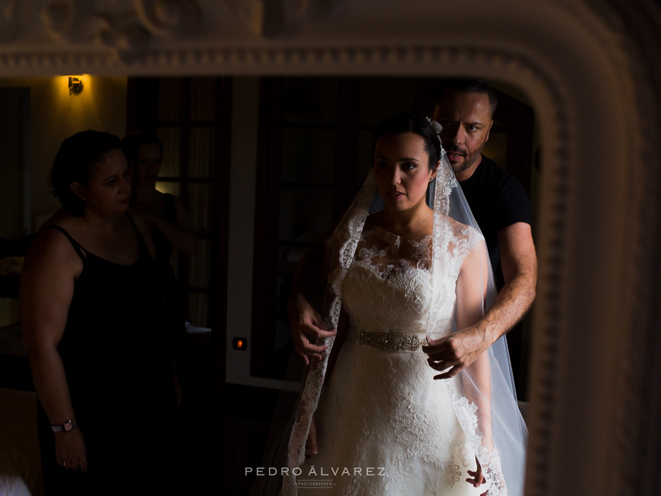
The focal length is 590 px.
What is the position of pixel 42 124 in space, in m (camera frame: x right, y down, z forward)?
(-2.31, -0.98, 4.66)

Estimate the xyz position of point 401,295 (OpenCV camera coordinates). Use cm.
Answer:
(20, 13, 166)

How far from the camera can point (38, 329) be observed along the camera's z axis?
5.45 ft

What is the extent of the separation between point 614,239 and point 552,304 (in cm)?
8

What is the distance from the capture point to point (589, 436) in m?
0.55

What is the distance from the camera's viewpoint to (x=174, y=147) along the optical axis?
14.4ft

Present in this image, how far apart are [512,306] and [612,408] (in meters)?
1.05

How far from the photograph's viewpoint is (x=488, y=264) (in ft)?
5.63

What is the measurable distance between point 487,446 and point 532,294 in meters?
0.43

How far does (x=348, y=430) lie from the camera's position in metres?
1.67

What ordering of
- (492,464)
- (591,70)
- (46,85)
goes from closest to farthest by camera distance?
(591,70) < (492,464) < (46,85)

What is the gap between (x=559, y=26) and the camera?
51cm

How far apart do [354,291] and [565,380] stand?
1189 millimetres

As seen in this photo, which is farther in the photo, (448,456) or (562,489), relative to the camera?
(448,456)

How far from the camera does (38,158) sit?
472cm

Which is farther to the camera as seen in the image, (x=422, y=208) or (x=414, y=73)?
(x=422, y=208)

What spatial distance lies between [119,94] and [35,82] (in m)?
0.77

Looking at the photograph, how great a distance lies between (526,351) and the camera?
4.43 meters

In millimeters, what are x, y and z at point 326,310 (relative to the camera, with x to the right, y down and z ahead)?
(-12, 190, 1794)

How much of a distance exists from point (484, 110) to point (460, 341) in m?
0.77

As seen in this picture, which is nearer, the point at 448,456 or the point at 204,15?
the point at 204,15

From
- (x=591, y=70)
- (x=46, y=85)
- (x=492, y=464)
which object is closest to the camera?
(x=591, y=70)

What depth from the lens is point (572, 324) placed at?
1.79 ft
